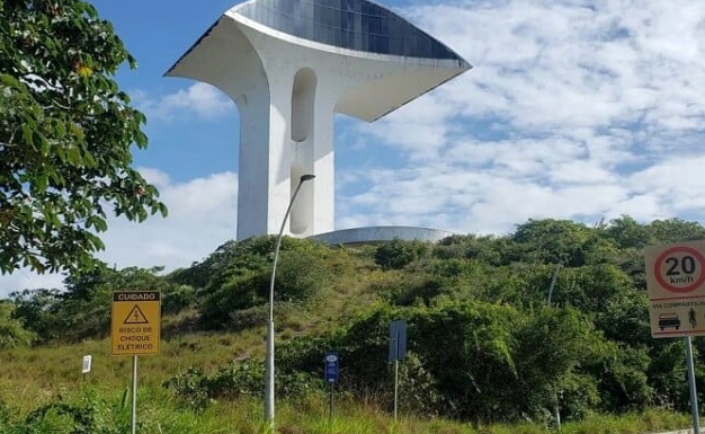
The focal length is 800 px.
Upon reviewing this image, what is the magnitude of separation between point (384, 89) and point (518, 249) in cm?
1800

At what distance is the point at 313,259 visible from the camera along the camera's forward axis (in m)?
48.4

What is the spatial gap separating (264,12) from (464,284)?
27.2 metres

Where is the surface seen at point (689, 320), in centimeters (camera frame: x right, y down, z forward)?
(348, 107, 821)

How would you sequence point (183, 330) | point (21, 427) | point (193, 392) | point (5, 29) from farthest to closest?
point (183, 330)
point (193, 392)
point (21, 427)
point (5, 29)

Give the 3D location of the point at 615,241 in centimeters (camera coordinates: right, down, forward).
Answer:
(2287, 216, 6929)

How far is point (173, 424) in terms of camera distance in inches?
422

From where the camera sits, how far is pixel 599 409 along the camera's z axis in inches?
1081

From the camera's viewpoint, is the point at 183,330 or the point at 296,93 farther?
the point at 296,93

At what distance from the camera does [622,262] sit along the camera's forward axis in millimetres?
56704

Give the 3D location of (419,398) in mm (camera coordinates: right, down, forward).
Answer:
(1768, 4784, 20953)

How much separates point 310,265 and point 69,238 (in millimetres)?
38481

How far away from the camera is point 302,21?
62.1m

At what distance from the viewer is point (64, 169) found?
8721 mm

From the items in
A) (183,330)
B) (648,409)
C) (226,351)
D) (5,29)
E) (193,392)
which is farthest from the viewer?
(183,330)

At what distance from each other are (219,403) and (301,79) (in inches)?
2066

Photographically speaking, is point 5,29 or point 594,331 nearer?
point 5,29

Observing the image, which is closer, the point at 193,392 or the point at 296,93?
the point at 193,392

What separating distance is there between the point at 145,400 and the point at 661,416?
20.9 metres

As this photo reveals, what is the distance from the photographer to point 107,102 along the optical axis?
866 centimetres

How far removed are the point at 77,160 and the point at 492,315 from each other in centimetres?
1802

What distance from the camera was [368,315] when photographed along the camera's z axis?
82.1 ft

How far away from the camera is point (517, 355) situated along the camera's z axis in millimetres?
22593
